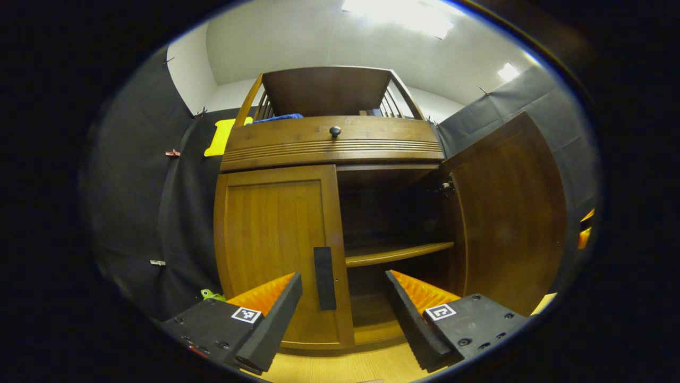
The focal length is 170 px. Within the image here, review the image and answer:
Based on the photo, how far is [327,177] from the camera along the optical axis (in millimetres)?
345

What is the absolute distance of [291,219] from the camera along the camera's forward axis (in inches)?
12.57

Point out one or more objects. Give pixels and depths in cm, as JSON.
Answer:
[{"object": "shoe cabinet", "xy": [329, 143], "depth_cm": 36.8}]

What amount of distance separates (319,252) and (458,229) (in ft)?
0.982

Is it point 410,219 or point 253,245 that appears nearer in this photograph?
point 253,245

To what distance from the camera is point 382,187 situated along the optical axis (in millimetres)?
550

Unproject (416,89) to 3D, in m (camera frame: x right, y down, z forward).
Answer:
(1.023, -1.545, 1.653)

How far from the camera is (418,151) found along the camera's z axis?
0.365 m

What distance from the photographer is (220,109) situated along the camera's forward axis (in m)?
0.972

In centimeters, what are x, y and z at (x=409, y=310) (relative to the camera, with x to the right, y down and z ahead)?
(4.3, 8.0, 7.3)

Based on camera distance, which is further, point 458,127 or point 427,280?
point 458,127

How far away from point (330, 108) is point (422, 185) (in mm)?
658

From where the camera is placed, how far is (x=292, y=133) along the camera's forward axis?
376mm

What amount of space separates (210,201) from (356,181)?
76.1cm

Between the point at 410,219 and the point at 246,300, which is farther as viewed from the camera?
the point at 410,219

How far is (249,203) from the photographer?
0.322 m

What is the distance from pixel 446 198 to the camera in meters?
0.347

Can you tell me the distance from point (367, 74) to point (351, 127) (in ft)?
1.557
